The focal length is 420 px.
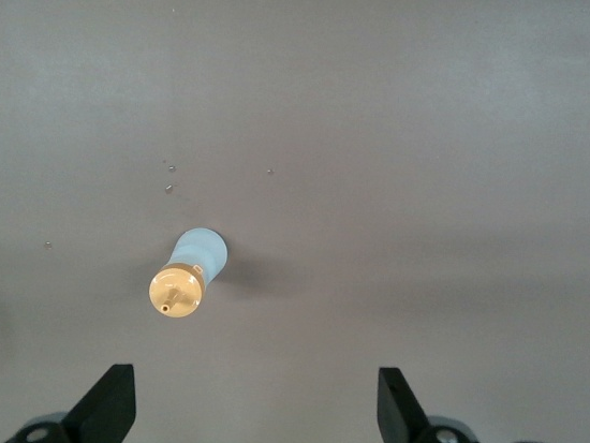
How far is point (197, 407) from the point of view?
2.032 ft

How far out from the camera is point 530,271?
0.590 m

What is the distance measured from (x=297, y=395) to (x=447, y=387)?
0.740ft

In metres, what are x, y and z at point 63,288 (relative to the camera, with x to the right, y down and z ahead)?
(-0.329, 0.095, 0.579)

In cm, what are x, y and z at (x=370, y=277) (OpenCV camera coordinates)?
(10.6, 7.9, 58.6)

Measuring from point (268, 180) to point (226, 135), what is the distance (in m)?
0.081

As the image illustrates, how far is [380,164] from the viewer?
0.557 metres

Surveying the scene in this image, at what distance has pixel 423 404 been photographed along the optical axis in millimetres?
626

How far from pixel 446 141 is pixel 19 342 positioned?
66.9cm

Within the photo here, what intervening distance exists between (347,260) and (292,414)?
0.836 feet

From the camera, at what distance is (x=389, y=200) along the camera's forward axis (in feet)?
1.857

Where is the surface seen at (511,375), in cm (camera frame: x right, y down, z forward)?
(32.3, 23.1, 62.0)

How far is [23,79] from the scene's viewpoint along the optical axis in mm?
526

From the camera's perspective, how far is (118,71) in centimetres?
52.7

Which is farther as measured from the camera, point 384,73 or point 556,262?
point 556,262

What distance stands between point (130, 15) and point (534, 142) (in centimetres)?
54.9

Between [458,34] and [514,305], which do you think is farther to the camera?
[514,305]

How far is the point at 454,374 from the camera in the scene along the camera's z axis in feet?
2.027

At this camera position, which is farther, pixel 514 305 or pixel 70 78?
pixel 514 305

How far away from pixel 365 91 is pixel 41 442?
1.691ft

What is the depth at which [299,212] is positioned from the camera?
567mm
